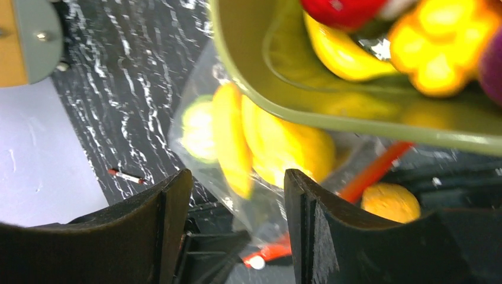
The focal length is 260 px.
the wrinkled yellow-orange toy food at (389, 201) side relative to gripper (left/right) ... right
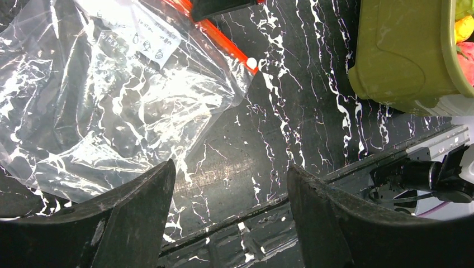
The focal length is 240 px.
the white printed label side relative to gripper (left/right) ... left
